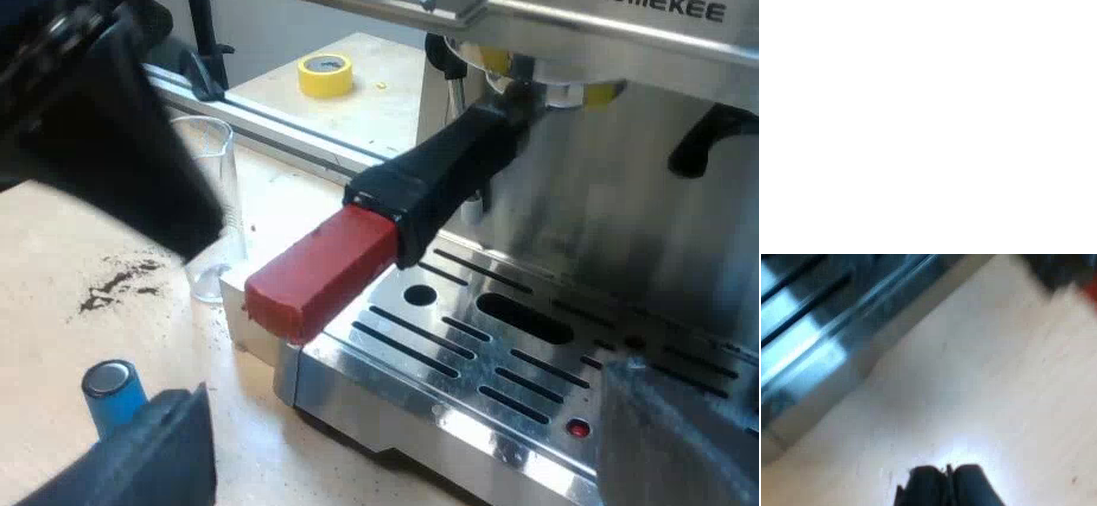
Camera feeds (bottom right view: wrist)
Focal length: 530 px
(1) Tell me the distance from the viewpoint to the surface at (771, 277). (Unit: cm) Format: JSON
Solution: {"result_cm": 24.1}
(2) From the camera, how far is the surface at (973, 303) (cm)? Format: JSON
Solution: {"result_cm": 31.5}
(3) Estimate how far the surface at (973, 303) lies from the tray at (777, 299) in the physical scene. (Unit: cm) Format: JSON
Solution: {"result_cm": 12.1}
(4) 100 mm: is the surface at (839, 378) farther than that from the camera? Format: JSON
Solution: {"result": true}
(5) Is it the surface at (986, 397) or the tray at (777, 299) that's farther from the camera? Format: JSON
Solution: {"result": "surface at (986, 397)"}
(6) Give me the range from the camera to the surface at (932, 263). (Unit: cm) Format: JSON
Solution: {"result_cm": 25.8}
